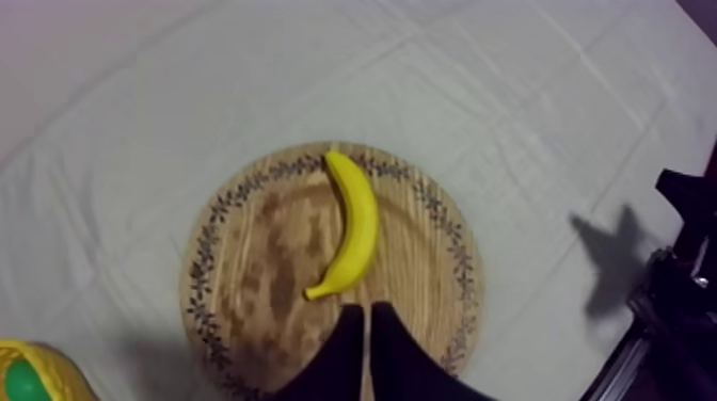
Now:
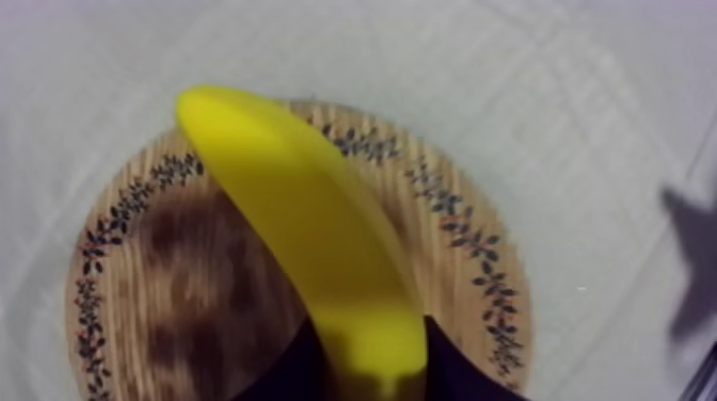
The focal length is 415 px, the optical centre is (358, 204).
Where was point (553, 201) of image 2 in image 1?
[495, 213]
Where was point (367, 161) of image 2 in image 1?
[392, 178]
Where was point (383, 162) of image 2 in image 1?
[400, 180]
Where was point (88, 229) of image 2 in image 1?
[219, 196]
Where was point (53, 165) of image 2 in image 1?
[195, 157]
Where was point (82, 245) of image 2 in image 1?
[213, 205]
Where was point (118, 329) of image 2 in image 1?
[226, 260]
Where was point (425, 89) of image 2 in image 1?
[425, 147]
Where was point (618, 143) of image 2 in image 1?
[538, 185]
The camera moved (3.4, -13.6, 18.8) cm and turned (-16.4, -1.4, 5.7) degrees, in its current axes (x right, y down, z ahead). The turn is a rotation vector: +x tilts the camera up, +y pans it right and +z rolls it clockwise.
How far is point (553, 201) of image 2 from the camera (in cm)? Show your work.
In image 1: (495, 213)
Lens distortion: too large to triangulate
Depth by eye ≈ 26.0 cm
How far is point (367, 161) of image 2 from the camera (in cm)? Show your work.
In image 1: (392, 178)
Lens distortion: small
Without the rotation = (392, 178) rotated by (16.4, 1.4, -5.7) degrees = (396, 49)
Parallax in y = 49 - 161 = -112 px
Pixels from centre = 49 - 204 = -155 px
Depth = (focal length × move down - pixels from centre × move ahead) / parallax = (415 × (-13.6) - (-155) × 18.8) / (-112) = (-5644 - (-2914)) / (-112) = -2730 / (-112) = 24.4 cm
